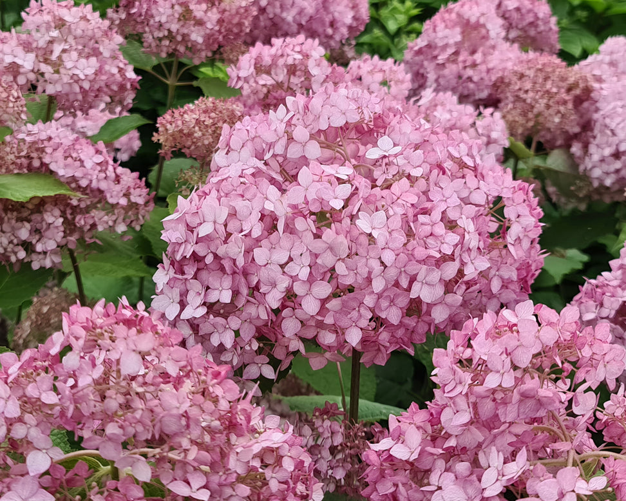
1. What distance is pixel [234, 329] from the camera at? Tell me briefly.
Its depth is about 44.0 cm.
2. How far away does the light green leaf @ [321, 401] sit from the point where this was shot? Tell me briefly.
Roughly 57.3 cm.
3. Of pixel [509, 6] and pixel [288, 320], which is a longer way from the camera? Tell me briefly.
Pixel [509, 6] is farther.
